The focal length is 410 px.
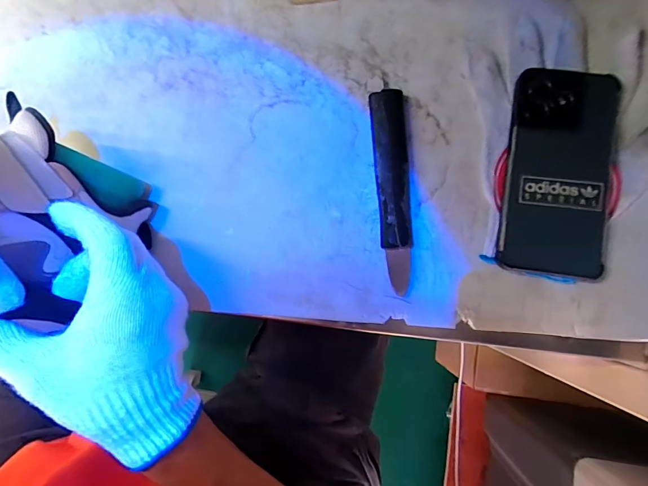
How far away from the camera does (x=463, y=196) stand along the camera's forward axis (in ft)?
1.123

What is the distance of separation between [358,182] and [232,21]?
178 mm

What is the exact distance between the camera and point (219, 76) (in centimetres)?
35.2

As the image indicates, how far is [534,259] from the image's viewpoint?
1.054 ft

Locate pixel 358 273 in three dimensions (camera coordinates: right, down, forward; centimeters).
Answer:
(2.9, 2.6, 34.2)

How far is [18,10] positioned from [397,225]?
0.374 meters

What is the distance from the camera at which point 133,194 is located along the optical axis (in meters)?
0.328

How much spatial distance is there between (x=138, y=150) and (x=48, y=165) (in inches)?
3.27

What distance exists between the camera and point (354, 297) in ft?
1.117

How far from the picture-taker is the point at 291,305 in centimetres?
33.9

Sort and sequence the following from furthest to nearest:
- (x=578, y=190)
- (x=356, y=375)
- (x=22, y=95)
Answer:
1. (x=356, y=375)
2. (x=22, y=95)
3. (x=578, y=190)

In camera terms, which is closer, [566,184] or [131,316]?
[131,316]

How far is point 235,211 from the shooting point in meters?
0.347

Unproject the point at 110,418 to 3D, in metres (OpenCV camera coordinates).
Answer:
(-0.129, 0.105, 0.246)

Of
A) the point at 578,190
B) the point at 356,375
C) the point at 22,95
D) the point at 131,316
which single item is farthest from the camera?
the point at 356,375

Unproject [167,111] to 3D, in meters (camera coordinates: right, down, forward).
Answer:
(-0.135, -0.113, 0.351)

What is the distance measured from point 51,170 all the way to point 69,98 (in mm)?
110

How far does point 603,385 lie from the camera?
38.7 cm

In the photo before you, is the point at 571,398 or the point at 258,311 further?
the point at 571,398

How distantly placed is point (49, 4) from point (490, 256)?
43.3 cm

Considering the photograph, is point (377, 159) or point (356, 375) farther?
point (356, 375)

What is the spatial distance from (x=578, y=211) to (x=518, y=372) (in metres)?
0.489

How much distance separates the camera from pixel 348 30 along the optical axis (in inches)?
13.82
